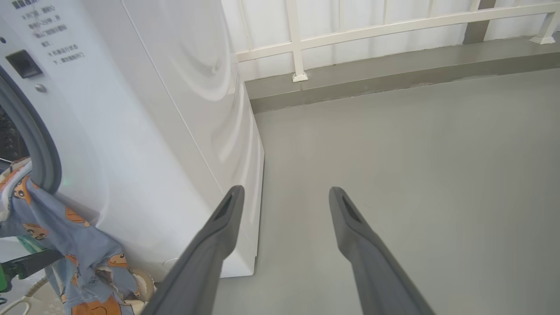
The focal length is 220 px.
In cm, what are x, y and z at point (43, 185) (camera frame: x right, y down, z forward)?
(-31.6, 3.7, 27.6)

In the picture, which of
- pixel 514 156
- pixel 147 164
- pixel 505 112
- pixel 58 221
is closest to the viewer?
pixel 147 164

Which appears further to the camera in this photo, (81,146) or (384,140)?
(384,140)

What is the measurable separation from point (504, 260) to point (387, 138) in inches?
16.50

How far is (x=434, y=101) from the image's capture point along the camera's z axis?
80.4cm

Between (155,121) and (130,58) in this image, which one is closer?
(130,58)

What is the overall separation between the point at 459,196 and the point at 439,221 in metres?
0.09

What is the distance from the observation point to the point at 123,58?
16.9cm

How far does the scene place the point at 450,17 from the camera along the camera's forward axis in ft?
2.69

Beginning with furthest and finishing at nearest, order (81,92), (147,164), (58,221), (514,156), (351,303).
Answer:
(514,156)
(351,303)
(58,221)
(147,164)
(81,92)

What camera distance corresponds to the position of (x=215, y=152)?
1.066ft

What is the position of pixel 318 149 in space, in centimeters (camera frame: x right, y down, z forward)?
(13.4, -2.9, 72.3)

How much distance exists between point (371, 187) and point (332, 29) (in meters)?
0.71

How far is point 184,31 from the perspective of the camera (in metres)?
0.28

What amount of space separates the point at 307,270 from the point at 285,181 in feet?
0.84

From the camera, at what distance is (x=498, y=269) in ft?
1.19

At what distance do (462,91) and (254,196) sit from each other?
2.982ft

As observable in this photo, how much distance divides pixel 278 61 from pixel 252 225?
78.1 cm

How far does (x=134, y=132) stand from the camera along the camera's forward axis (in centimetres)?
20.0

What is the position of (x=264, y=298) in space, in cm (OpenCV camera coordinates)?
(-2.6, 27.0, 41.1)

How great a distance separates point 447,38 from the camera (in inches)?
38.04

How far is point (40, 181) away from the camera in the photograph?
0.883ft

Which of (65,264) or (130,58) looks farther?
(65,264)
